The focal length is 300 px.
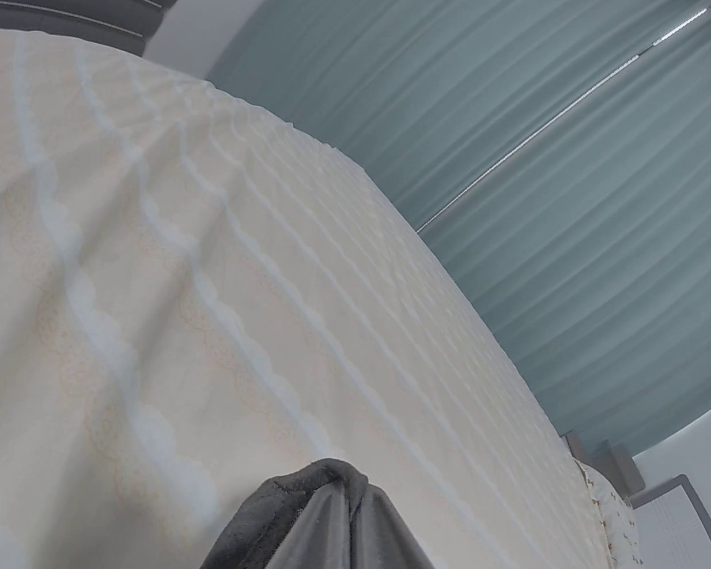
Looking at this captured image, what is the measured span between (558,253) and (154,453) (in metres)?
1.475

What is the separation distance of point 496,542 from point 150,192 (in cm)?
44.3

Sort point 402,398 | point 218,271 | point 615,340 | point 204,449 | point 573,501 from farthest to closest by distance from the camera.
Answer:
point 615,340 > point 573,501 > point 402,398 > point 218,271 > point 204,449

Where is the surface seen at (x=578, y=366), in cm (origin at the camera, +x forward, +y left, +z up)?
(121.6, -109.0, -35.9)

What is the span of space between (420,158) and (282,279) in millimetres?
1264

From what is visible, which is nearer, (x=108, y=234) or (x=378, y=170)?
(x=108, y=234)

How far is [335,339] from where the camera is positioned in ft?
0.818

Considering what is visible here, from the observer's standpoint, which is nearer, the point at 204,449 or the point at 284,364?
the point at 204,449

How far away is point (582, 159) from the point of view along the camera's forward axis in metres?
1.087

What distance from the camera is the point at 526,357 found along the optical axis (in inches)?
50.83

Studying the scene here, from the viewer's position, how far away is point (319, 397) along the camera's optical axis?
19.0cm

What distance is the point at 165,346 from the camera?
13.0 centimetres

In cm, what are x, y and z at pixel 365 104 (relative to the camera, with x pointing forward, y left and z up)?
(136.1, -4.8, 87.4)

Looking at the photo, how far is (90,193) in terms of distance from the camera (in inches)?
5.63

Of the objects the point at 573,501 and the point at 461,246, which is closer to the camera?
the point at 573,501

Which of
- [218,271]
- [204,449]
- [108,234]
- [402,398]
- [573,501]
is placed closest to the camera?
[204,449]

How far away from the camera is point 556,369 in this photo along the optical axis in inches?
49.34

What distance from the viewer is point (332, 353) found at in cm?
23.4

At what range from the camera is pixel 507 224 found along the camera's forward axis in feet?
4.065

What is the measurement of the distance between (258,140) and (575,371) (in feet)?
5.201

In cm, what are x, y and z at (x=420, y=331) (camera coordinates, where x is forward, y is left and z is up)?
(43.3, -9.7, -6.7)

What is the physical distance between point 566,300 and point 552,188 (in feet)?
1.629

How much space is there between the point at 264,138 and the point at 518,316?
126.3 centimetres
